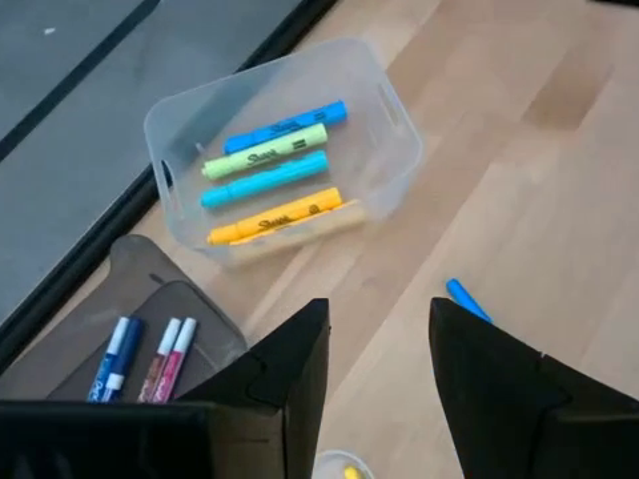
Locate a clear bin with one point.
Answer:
[277, 159]

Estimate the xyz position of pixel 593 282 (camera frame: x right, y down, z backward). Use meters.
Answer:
(0.223, 0.035, -0.345)

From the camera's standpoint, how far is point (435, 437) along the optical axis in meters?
0.318

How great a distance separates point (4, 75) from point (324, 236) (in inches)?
75.00

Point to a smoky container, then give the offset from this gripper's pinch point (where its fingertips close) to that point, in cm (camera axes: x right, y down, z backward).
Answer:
(144,359), offset (-15.8, 8.1, -25.1)

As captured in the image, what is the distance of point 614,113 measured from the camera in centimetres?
39.8

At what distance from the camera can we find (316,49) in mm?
364

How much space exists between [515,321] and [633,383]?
0.304 feet

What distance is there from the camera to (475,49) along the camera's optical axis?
442mm

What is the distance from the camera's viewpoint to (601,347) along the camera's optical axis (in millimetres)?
327

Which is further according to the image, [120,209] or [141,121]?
[141,121]

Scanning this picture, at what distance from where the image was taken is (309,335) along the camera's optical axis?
82 millimetres

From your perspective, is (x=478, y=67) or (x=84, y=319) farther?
(x=478, y=67)

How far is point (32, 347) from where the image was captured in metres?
0.368

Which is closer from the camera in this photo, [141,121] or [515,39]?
[515,39]

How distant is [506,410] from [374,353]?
28.8 cm

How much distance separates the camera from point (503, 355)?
7.3cm

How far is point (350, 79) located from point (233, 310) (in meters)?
0.245

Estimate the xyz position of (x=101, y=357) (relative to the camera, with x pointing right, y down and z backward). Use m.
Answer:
(-0.182, 0.098, -0.360)
